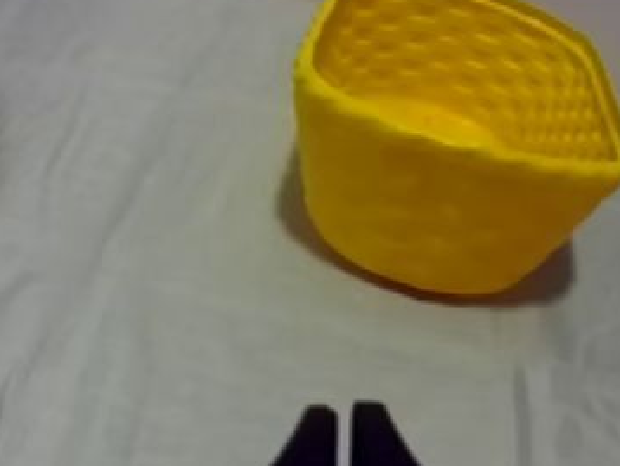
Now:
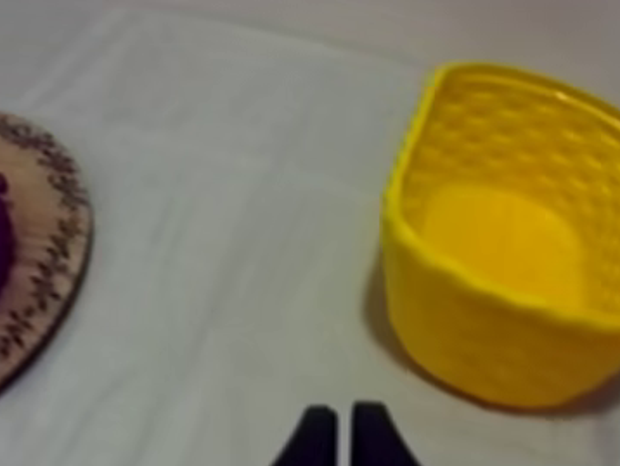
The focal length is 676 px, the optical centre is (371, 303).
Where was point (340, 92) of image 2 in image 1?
[244, 25]
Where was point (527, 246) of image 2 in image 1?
hidden
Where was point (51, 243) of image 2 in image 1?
out of view
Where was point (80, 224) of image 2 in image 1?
out of view
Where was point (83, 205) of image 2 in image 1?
out of view
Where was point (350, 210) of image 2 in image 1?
[259, 122]
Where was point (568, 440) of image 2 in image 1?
[516, 330]
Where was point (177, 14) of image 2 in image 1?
out of view
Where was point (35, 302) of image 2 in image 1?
out of view
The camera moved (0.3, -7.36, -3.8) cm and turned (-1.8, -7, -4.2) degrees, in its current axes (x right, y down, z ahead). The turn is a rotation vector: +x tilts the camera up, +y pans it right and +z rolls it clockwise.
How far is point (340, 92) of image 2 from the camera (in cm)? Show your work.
In image 1: (244, 25)
Lens distortion: too large to triangulate
Depth by eye ≈ 56.9 cm
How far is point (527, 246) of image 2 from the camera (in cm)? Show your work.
In image 1: hidden, so can't triangulate
Depth by eye ≈ 49.0 cm
